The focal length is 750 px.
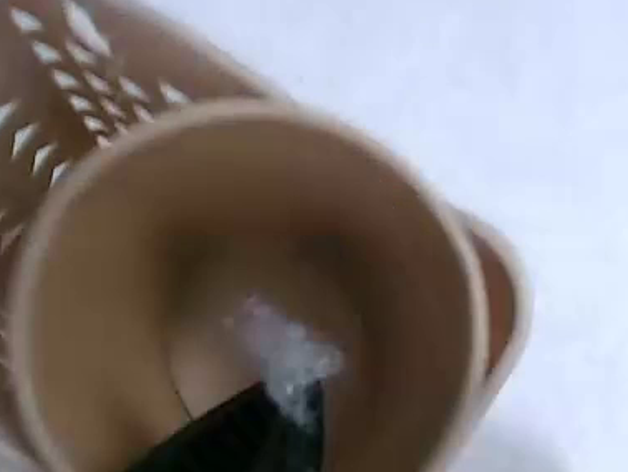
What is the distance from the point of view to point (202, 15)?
0.309 metres

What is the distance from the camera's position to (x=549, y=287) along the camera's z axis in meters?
0.290

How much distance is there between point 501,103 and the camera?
0.989 ft

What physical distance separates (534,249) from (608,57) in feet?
0.280

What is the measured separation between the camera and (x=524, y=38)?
0.306 meters

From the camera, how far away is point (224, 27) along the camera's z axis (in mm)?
308

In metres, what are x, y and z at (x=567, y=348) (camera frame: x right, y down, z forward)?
(0.097, 0.043, 0.286)

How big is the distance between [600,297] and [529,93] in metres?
0.086

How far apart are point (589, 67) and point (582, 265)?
8.1 centimetres

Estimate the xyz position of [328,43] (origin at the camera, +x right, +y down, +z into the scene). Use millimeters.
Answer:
(6, -78, 306)

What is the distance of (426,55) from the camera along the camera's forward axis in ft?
1.000

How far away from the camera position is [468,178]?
0.297 meters

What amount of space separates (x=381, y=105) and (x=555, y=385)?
5.04 inches

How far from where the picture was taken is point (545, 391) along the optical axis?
283mm

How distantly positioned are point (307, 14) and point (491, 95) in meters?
0.081

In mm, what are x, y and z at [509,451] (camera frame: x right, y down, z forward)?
(73, 81, 280)

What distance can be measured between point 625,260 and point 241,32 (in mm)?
177

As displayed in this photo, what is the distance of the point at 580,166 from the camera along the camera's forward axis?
0.297 m
